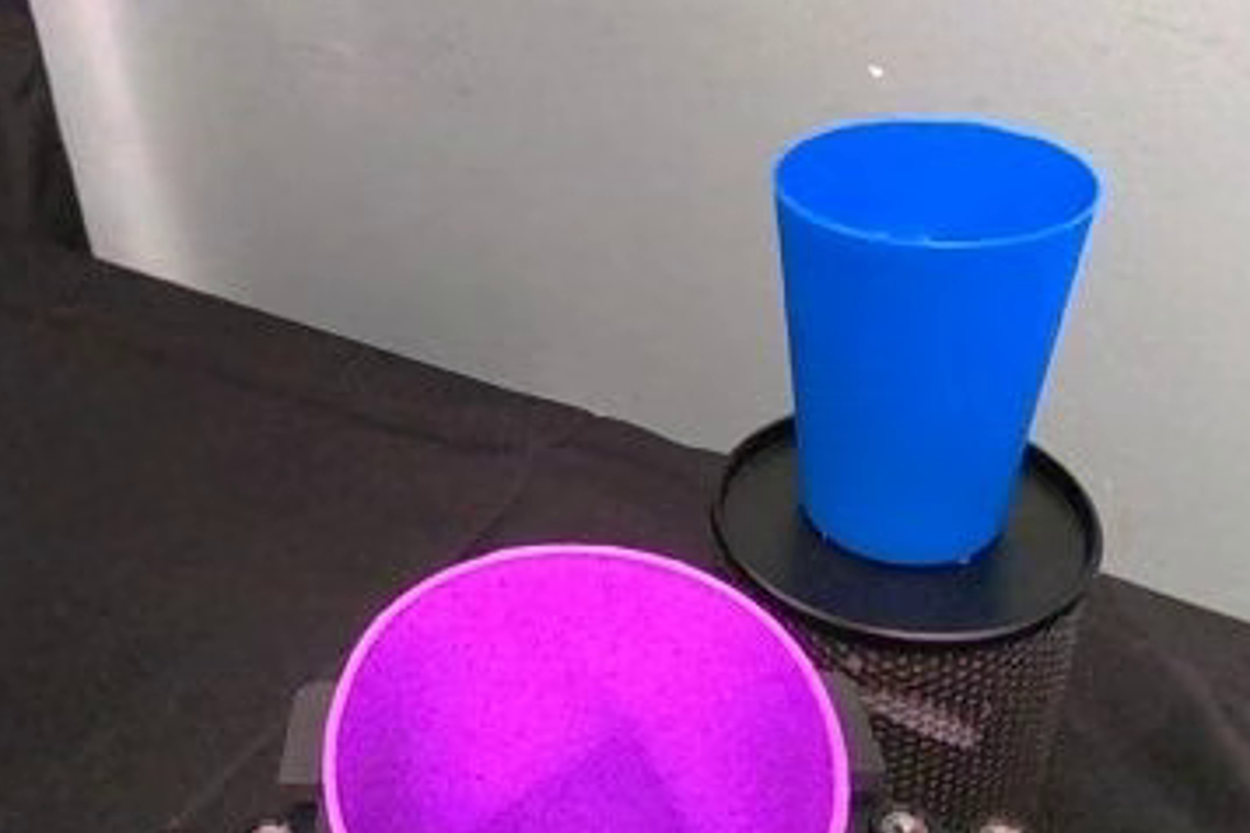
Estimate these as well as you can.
Any idea how wide the blue cup at column 884, row 323 is?
Answer:
2.0 inches
Check the length of the blue cup at column 884, row 323.
Answer:
3.8 inches
